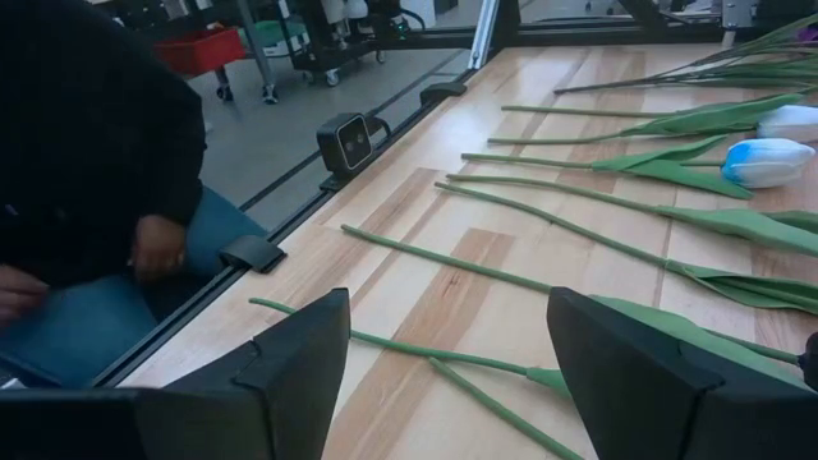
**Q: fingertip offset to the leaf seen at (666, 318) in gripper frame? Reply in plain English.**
124 millimetres to the right, 63 millimetres down and 91 millimetres forward.

